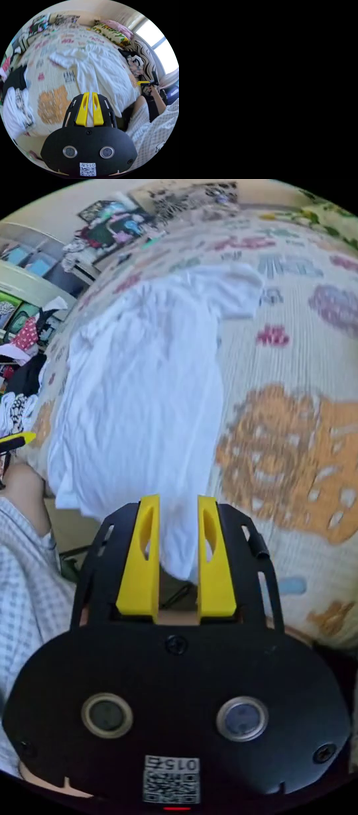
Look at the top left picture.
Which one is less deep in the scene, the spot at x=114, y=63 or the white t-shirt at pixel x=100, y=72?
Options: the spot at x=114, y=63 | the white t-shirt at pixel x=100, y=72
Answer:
the white t-shirt at pixel x=100, y=72
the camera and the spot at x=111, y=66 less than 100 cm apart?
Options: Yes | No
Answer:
Yes
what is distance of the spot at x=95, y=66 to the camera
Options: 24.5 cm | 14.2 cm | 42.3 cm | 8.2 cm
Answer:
42.3 cm
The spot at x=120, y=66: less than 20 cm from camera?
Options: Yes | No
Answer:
No
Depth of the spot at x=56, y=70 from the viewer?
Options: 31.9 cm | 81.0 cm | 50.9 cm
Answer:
31.9 cm
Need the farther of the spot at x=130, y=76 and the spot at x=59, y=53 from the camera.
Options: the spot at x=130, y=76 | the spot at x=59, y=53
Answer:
the spot at x=130, y=76
